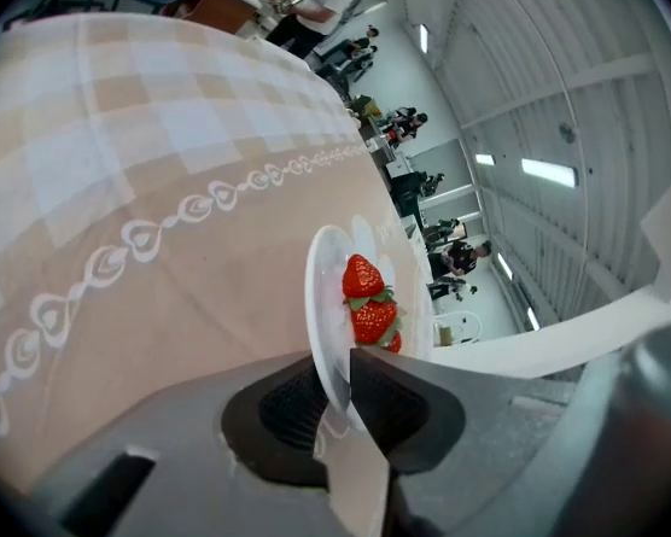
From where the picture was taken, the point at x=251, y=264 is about 10.3cm away.
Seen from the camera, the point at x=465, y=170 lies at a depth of 408.8cm.
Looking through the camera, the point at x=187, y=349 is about 6.6cm away.
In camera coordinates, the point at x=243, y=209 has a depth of 10.5cm.
